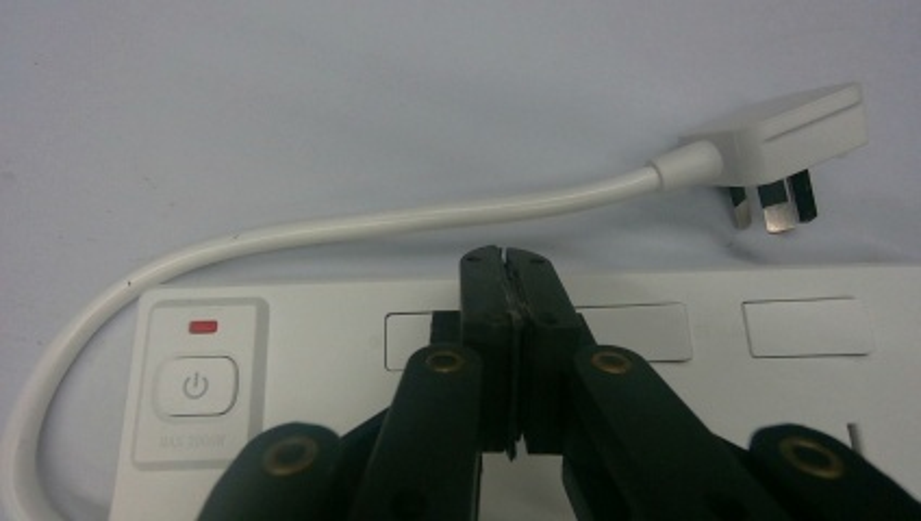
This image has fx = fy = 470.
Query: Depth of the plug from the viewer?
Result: 0.116 m
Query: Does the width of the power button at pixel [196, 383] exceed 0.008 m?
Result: yes
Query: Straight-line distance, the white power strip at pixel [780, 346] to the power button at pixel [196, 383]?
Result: 0.139 m
